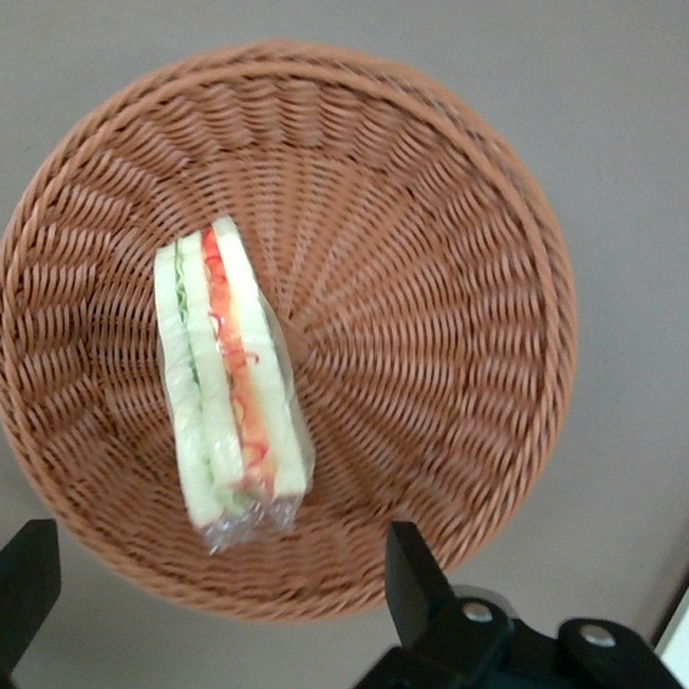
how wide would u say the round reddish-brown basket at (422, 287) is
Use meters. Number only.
0.291
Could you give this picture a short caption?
Lunch in a round basket
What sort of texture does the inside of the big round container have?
Woven, with wavy ridges
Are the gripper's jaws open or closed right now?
Open
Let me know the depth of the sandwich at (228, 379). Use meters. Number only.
0.234
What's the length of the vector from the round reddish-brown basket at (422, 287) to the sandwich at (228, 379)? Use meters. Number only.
0.134
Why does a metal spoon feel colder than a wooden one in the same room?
Metal conducts heat away from your hand faster than wood does.
